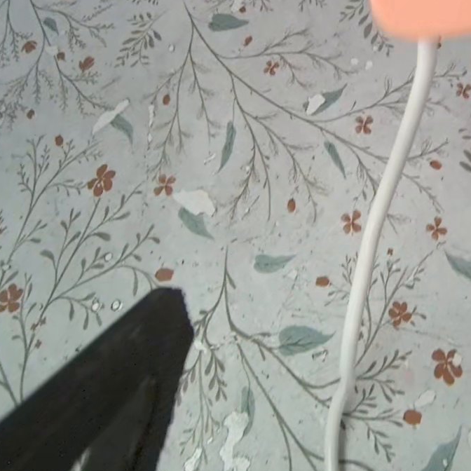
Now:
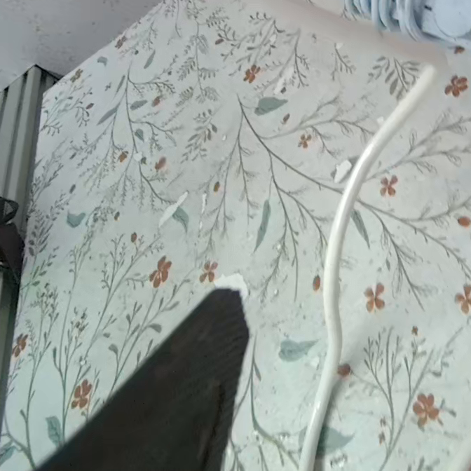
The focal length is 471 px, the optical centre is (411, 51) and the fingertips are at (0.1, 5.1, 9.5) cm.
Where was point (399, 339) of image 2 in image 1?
[376, 258]
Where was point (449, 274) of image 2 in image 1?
[421, 207]
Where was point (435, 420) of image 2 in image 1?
[408, 322]
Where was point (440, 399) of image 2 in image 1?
[412, 306]
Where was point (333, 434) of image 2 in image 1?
[314, 334]
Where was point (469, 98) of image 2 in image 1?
[442, 56]
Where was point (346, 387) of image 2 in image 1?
[325, 296]
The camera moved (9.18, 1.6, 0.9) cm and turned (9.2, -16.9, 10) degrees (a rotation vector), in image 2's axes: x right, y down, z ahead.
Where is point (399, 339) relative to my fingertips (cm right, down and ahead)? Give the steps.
Match in image 1: (376, 258)
Lens distortion: small
With the camera's turn undone = (376, 258) rotated by (-9.2, 16.9, -10) degrees = (569, 356)
Shift in x = 569 - 399 = 170 px
Pixels from centre = 569 - 411 = 158 px
Depth = (focal length · move right - pixels from centre · move ahead) / shift = (471 · 9.18 - 158 · 0.9) / 170 = (4323.78 - 142.2) / 170 = 4181.58 / 170 = 24.6 cm
Right of the camera ≈ -0.6 cm
Down from the camera ≈ 14.1 cm
Offset = (right, down, depth) - fingertips = (-0.6, 14.1, 24.6) - (0.1, 5.1, 9.5) = (-0.7, 9.0, 15.1) cm
Between the fingers? no
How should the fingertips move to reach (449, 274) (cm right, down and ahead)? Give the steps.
Match in image 1: (421, 207)
Lens distortion: small
With the camera's turn undone = (421, 207) rotated by (-9.2, 16.9, -10) degrees = (610, 292)
Shift in x = 610 - 449 = 161 px
Pixels from centre = 610 - 411 = 199 px
Depth = (focal length · move right - pixels from centre · move ahead) / shift = (471 · 9.18 - 199 · 0.9) / 161 = (4323.78 - 179.1) / 161 = 4144.68 / 161 = 25.7 cm
Right of the camera ≈ 2.1 cm
Down from the camera ≈ 11.4 cm
Offset = (right, down, depth) - fingertips = (2.1, 11.4, 25.7) - (0.1, 5.1, 9.5) = (2.0, 6.3, 16.2) cm
Between the fingers? no
